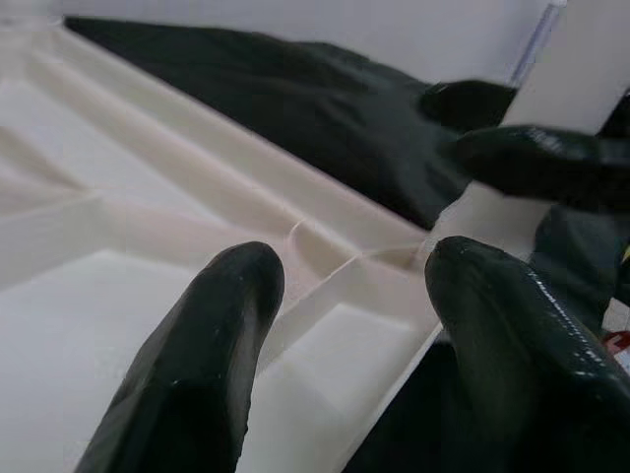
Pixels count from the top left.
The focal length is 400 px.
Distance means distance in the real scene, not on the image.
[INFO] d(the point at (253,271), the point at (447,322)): 0.046 m.
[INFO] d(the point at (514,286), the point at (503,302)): 0.004 m.
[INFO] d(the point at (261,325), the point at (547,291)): 0.054 m.
